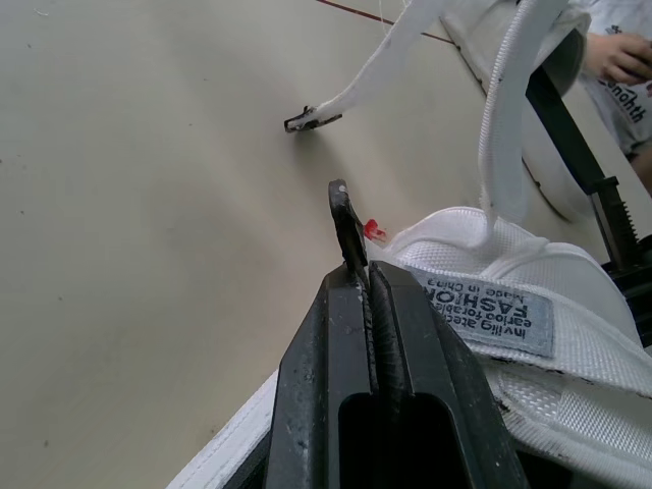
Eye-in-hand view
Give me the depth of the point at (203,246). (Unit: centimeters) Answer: Looks like 12.8 centimeters.
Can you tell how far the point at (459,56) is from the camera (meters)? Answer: The camera is 0.343 meters from the point at (459,56).
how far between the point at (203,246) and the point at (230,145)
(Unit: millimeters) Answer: Close to 45 millimeters.
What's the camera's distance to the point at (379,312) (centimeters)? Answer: Maybe 7.5 centimeters.
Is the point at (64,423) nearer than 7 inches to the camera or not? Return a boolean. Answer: True
